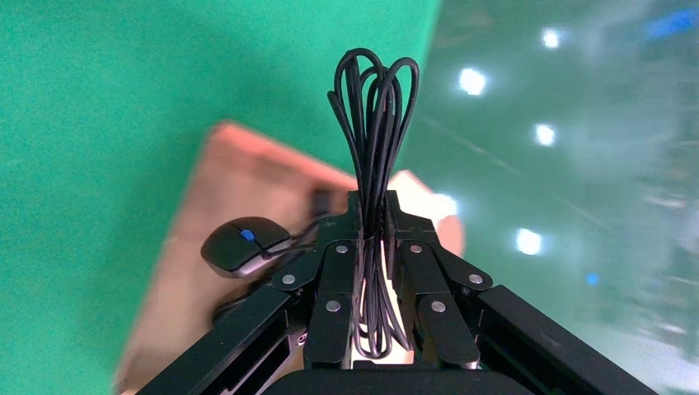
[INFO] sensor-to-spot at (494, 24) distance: 64.1 centimetres.
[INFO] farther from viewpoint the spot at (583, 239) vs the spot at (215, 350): The spot at (583, 239).
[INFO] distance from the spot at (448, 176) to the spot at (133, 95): 42.2 centimetres.
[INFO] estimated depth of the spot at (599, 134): 87.8 centimetres.
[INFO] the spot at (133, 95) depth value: 32.2 centimetres.
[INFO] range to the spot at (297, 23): 41.8 centimetres.
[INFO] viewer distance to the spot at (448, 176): 55.7 centimetres.
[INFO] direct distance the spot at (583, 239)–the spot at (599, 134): 27.2 centimetres.
